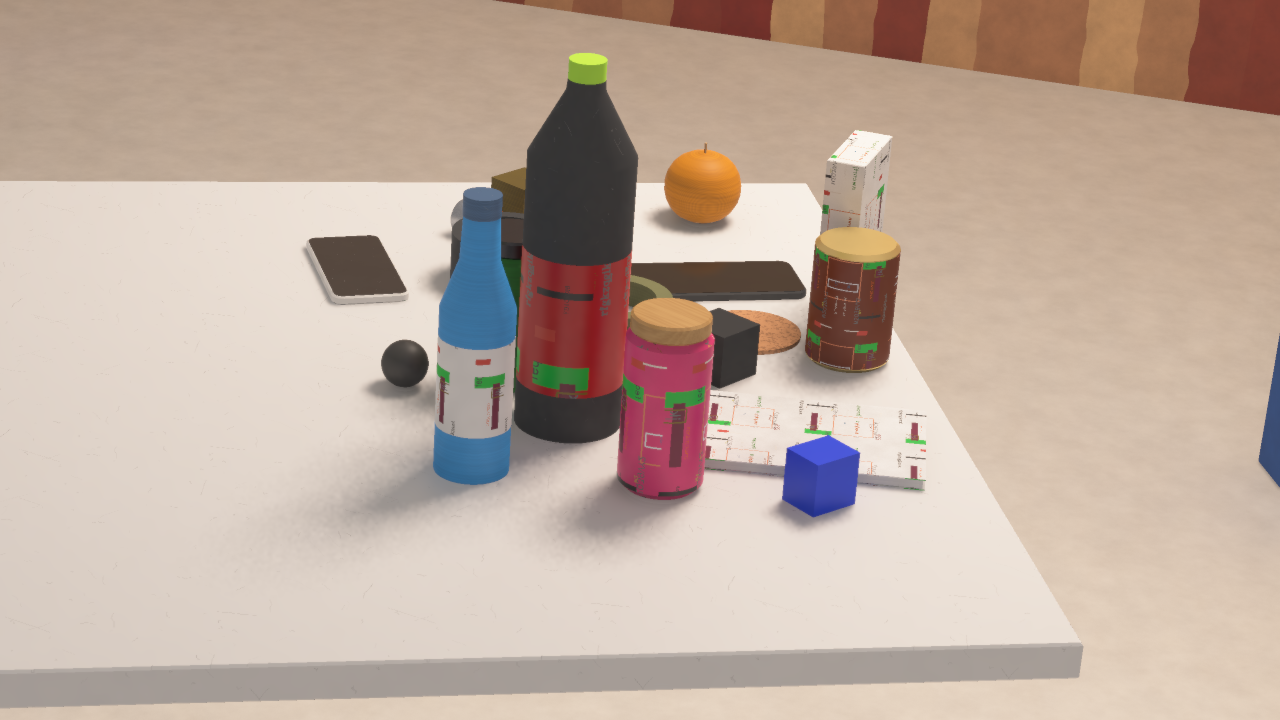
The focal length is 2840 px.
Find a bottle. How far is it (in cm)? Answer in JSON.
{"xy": [476, 352], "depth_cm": 216.7}
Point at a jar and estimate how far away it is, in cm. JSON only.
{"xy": [665, 398], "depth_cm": 216.7}
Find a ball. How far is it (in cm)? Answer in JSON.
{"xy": [404, 363], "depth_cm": 234.6}
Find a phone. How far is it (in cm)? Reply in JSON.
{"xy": [725, 280], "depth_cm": 261.0}
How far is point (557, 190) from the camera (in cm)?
220.7
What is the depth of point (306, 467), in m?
2.222
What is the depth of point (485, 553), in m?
2.110
